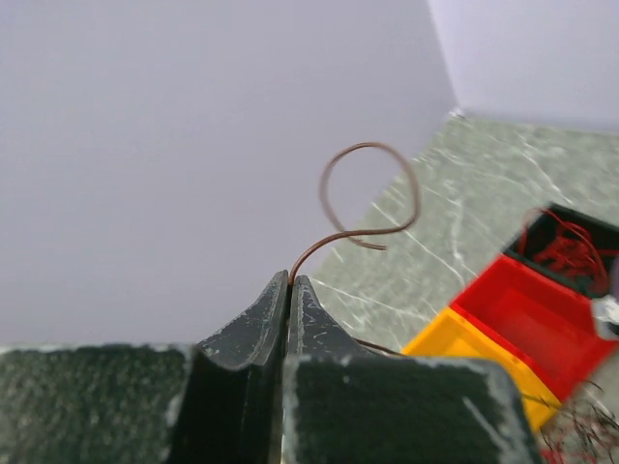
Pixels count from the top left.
From where the picture was taken, point (401, 250) is about 31.4 inches away.
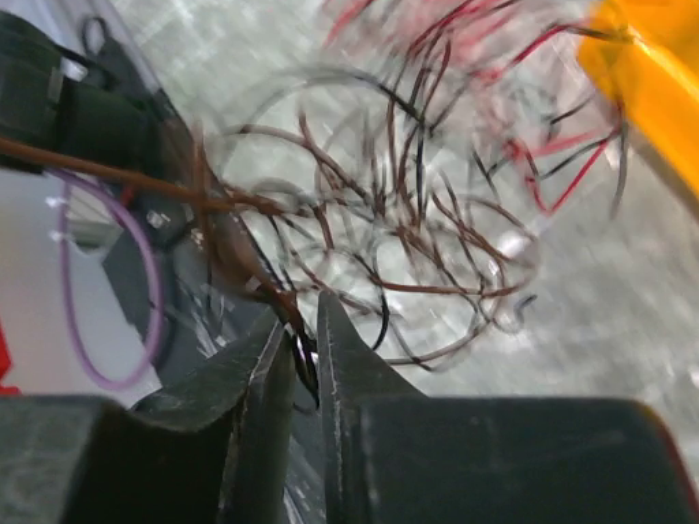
From where the picture was taken, point (287, 504) is about 11.8 inches away.
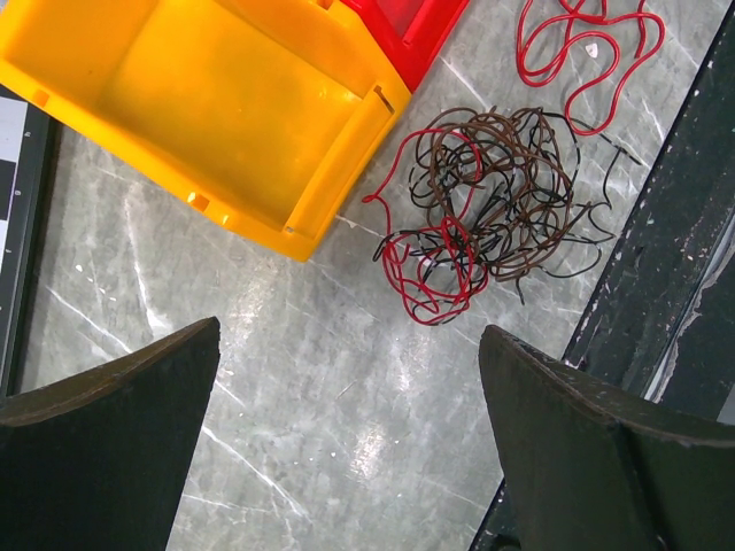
From where the picture was taken, point (542, 468) is about 3.7 inches away.
